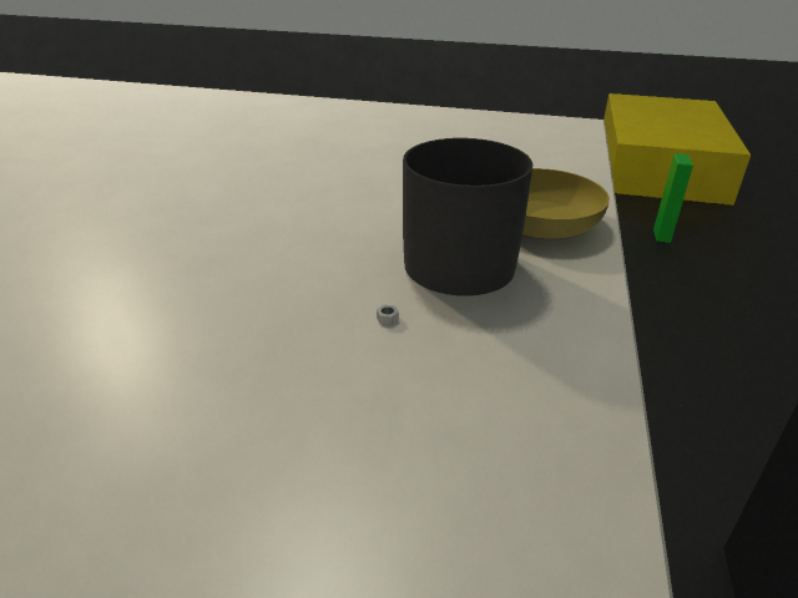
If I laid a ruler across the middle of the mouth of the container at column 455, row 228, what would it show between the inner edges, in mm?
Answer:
83
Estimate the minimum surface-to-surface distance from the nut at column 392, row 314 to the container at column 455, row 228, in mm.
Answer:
38
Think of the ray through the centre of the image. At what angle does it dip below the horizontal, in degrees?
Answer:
34
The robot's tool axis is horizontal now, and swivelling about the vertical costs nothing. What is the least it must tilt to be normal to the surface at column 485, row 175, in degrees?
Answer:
1
